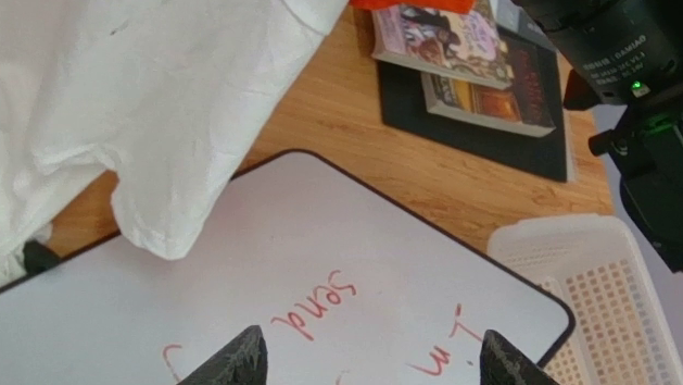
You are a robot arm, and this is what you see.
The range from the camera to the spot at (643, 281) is 79.3 cm.
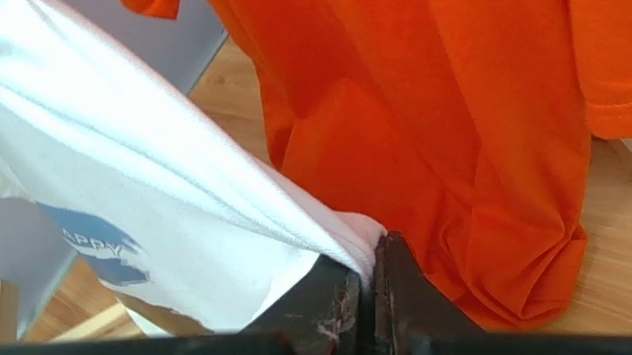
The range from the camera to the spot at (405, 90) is 36.8 cm.
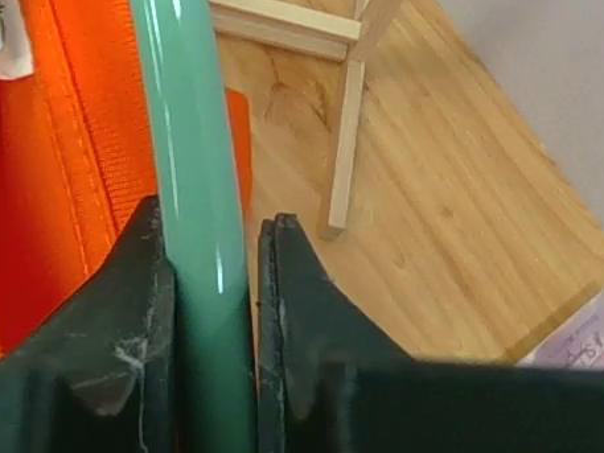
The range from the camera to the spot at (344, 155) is 56.5 cm.
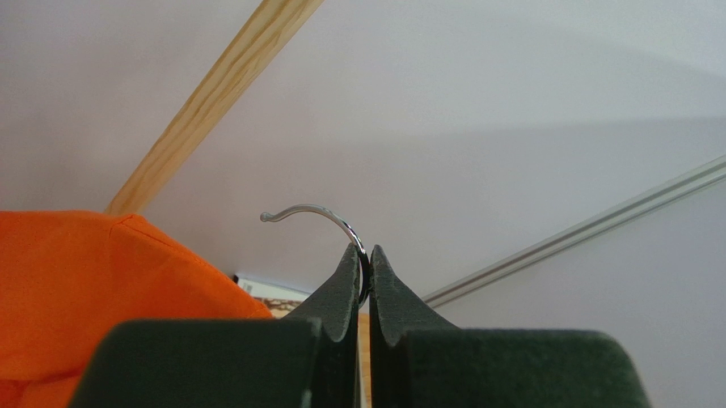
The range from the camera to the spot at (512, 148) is 52.0 cm.
